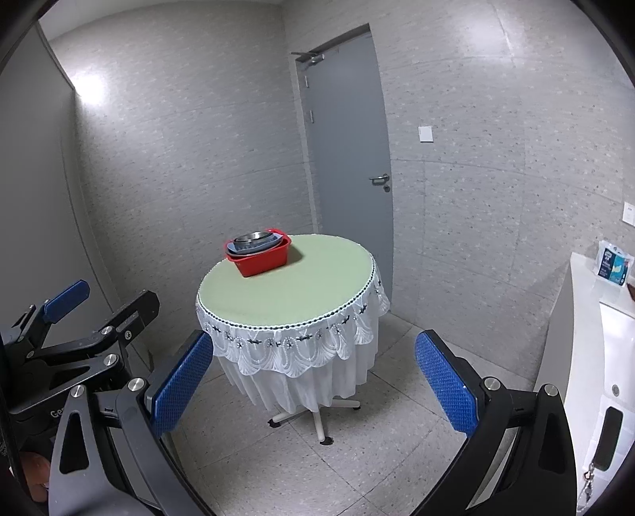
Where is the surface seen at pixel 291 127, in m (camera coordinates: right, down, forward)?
(-0.192, -1.141, 1.840)

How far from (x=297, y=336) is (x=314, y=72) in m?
1.991

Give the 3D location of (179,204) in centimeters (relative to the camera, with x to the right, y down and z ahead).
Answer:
(-96.5, -42.0, 153.7)

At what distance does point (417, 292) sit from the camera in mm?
1531

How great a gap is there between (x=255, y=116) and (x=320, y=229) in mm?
1218

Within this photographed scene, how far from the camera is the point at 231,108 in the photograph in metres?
1.495

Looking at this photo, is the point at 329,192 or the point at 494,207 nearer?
the point at 494,207

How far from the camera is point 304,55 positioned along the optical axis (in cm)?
148.2

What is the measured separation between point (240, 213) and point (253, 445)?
161.6 centimetres

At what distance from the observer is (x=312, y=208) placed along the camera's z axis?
2252mm

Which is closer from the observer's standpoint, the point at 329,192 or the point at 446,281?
the point at 446,281

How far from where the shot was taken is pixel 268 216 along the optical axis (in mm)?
2017

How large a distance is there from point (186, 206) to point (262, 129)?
839 mm

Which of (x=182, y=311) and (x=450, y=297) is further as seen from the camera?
(x=182, y=311)

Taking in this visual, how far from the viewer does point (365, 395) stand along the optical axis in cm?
121.9

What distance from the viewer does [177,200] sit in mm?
1520

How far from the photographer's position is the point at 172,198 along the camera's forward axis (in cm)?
149.1

